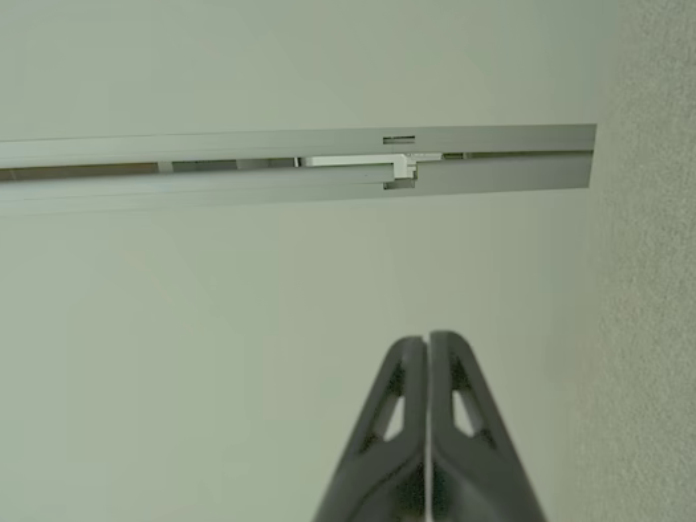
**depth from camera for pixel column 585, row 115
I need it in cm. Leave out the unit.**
71.2

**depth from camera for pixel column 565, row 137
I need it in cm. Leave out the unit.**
73.1

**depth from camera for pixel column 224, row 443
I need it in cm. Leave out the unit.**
96.6

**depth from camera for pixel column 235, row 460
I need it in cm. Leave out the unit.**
98.2

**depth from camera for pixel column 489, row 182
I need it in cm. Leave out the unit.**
75.8

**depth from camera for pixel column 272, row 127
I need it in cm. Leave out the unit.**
74.0

